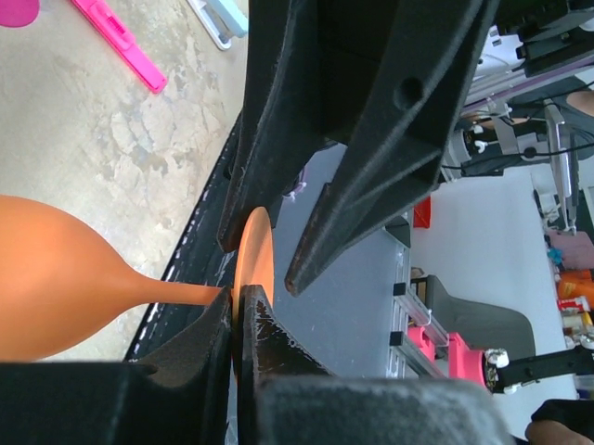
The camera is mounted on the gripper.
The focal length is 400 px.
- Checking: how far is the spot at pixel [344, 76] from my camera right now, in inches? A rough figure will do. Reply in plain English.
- Seen from the camera, the spot at pixel [344, 76] lies at a depth of 6in.
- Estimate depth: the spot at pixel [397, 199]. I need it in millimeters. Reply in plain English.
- Along the camera's viewing axis, the spot at pixel [397, 199] is 173mm out.
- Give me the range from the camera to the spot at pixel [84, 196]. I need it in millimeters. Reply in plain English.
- Relative to the camera, the spot at pixel [84, 196] sits at a depth of 351mm.
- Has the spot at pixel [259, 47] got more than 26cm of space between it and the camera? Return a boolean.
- False
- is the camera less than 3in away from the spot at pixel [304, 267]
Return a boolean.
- False
